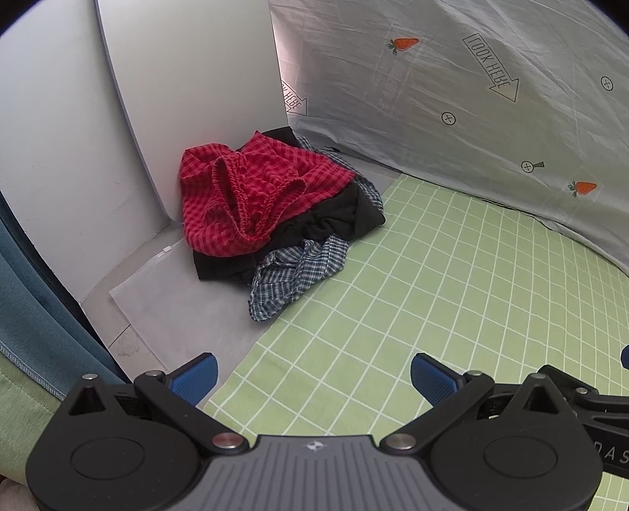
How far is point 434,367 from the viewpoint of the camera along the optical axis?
113mm

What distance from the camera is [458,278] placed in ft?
1.359

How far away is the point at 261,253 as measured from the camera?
0.419m

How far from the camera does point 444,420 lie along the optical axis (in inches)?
2.57

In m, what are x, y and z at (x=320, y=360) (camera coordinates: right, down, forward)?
(0.008, 0.092, 0.344)

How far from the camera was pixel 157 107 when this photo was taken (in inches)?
15.42

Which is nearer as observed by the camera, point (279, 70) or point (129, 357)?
point (129, 357)

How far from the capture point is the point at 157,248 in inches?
20.05

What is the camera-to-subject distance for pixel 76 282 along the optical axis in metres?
0.422

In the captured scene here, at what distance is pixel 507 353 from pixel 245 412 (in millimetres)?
344

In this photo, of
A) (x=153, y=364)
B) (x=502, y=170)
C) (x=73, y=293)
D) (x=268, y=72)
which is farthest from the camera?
(x=268, y=72)

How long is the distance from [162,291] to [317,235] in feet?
0.885

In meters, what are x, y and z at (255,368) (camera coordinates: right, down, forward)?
(-0.070, 0.103, 0.338)

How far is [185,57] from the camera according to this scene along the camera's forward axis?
1.234 feet

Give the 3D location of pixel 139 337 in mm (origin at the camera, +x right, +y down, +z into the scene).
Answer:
(-263, 81, 381)

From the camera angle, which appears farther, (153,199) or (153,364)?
(153,199)

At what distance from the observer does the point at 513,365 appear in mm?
310

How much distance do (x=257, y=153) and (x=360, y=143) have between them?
315 mm

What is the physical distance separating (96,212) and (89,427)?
0.520 metres

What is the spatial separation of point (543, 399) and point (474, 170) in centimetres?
60.6

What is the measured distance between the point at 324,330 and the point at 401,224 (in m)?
0.256

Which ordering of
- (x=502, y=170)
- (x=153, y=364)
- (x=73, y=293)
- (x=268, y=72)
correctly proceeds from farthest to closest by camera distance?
(x=268, y=72)
(x=502, y=170)
(x=73, y=293)
(x=153, y=364)

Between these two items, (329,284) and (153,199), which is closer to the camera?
(329,284)
